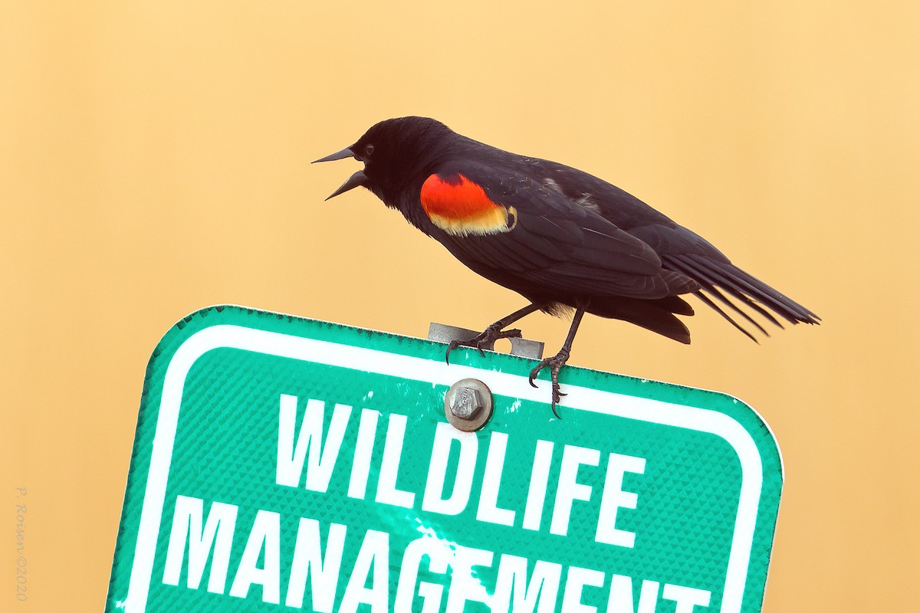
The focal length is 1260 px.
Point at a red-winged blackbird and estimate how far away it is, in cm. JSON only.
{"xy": [552, 234], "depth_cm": 50.8}
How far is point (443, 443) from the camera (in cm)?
41.6
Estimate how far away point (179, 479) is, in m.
0.420
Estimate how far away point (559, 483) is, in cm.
41.1
